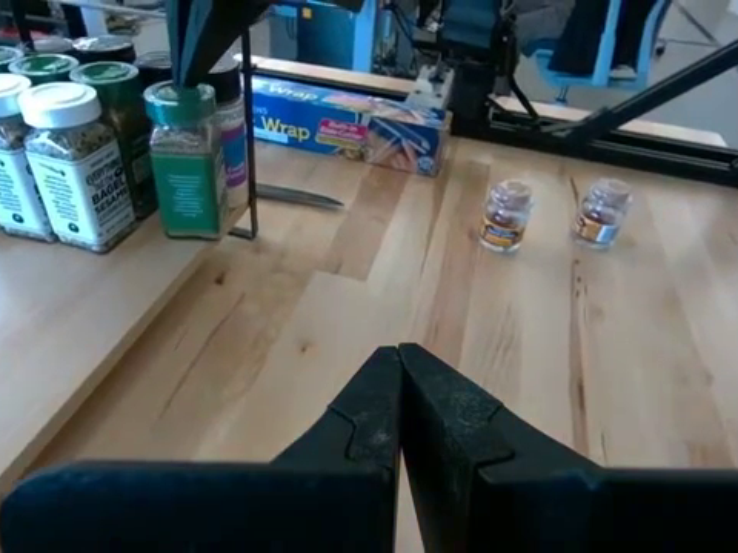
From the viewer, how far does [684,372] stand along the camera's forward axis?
376 millimetres

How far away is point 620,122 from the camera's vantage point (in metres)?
0.61

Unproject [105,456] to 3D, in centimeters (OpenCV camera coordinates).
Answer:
(-15.2, 10.4, 27.8)

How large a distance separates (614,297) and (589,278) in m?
0.03

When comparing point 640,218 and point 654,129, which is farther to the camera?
point 654,129

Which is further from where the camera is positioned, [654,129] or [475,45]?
[654,129]

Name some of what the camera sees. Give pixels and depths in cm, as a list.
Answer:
- white-lidded jars (17,142): 30.0 cm
- long blue cardboard box (346,126): 56.1 cm

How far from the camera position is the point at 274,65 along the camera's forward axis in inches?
30.73

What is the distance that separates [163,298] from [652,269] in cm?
42.6

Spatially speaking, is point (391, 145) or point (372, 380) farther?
point (391, 145)

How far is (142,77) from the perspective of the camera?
344 millimetres

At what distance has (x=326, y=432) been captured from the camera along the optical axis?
0.07m

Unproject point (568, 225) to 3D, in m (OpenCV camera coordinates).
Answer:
(0.203, -0.053, 0.518)

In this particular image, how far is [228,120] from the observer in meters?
0.35

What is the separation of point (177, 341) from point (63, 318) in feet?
0.25

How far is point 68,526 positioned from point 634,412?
0.38 meters

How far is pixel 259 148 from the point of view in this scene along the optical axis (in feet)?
1.93

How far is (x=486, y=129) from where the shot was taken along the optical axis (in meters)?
0.65
